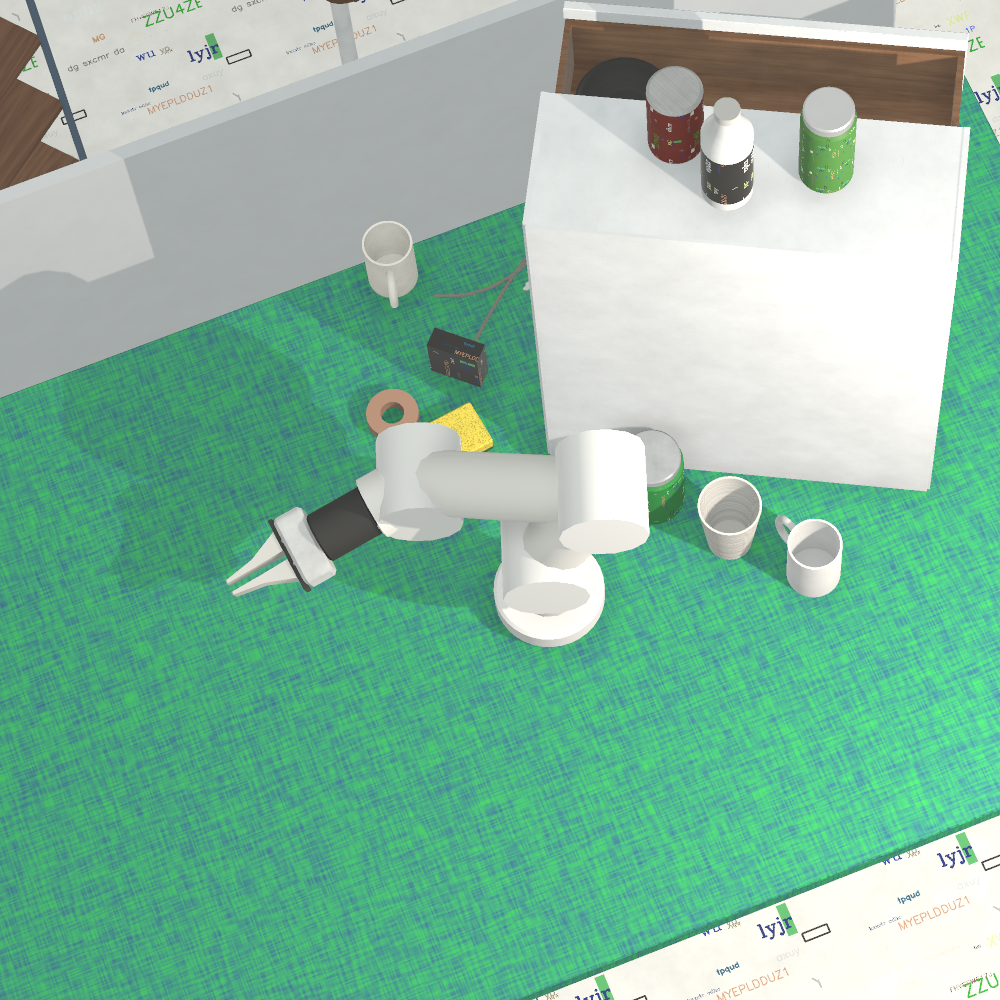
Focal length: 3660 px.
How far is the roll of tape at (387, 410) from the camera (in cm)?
488.0
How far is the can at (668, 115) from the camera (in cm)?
418.3
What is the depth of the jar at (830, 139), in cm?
412.6
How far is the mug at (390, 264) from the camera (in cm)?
508.6
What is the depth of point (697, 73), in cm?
447.6
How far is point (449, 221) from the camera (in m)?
5.395
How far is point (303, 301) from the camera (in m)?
4.982
